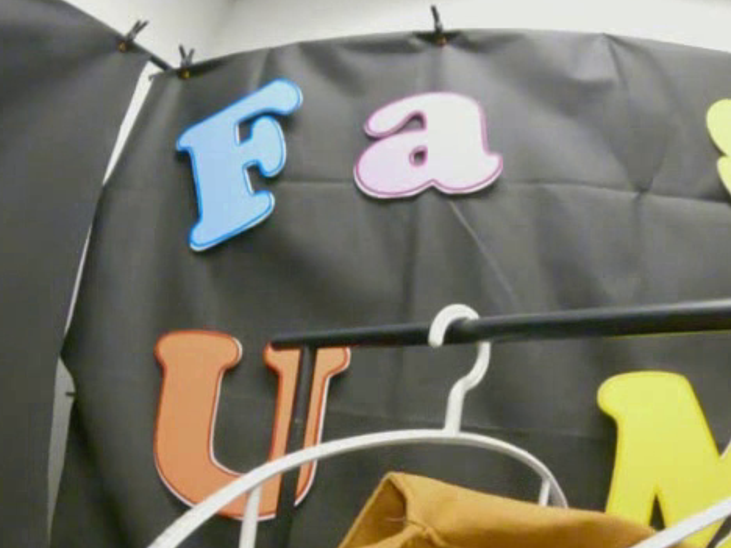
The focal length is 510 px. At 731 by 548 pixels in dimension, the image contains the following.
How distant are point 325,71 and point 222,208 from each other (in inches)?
14.12

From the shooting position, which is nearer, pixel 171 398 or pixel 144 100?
pixel 171 398

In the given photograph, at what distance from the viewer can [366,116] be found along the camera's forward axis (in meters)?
0.800

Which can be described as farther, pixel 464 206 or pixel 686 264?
pixel 464 206

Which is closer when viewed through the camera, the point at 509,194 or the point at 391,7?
the point at 509,194

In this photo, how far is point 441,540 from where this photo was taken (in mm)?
132

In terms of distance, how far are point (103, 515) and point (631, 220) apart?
3.066 feet

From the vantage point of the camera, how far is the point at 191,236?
77.1 cm

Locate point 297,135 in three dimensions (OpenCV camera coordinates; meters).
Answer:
(-0.108, -0.267, 0.803)

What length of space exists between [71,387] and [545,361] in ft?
2.355

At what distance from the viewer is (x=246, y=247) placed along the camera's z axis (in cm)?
74.6

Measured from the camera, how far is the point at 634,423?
0.499m

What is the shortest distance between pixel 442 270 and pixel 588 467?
0.343 meters

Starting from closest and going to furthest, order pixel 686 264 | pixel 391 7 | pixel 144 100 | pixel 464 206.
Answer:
pixel 686 264 < pixel 464 206 < pixel 144 100 < pixel 391 7

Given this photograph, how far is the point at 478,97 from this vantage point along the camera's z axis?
0.768 meters

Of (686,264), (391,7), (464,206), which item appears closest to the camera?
(686,264)

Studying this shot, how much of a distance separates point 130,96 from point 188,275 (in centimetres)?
47.7

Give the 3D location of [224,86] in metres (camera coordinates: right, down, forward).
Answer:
(-0.265, -0.429, 0.897)

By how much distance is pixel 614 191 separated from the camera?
640 mm

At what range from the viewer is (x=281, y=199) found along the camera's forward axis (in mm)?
756

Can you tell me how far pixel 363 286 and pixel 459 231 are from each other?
6.30 inches

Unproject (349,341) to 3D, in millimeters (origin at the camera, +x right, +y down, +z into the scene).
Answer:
(-12, 59, 382)

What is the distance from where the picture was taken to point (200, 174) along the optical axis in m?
0.811
